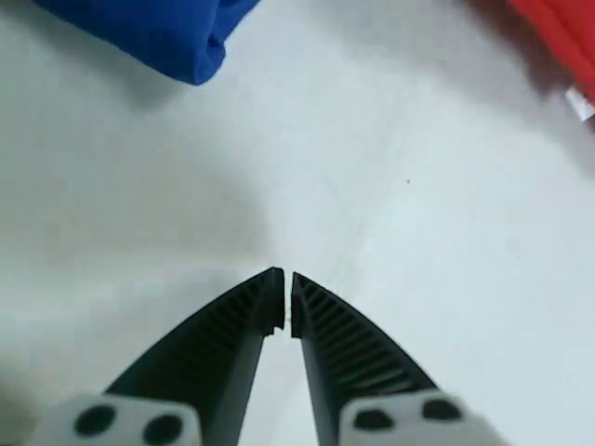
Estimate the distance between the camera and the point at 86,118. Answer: approximately 11.6cm
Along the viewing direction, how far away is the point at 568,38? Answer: approximately 11.6cm
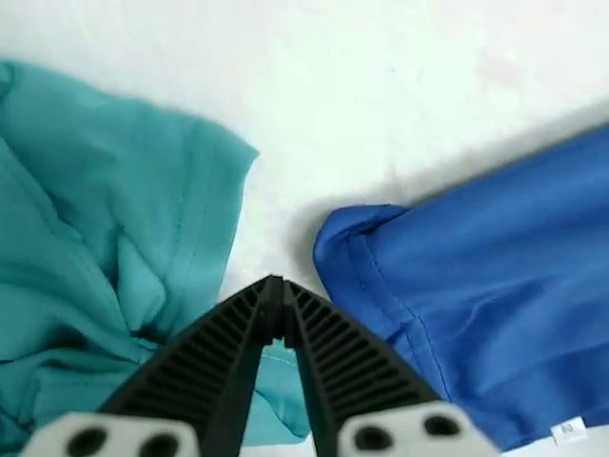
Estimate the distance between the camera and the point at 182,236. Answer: approximately 13.7cm
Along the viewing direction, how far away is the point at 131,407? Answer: approximately 8.1cm
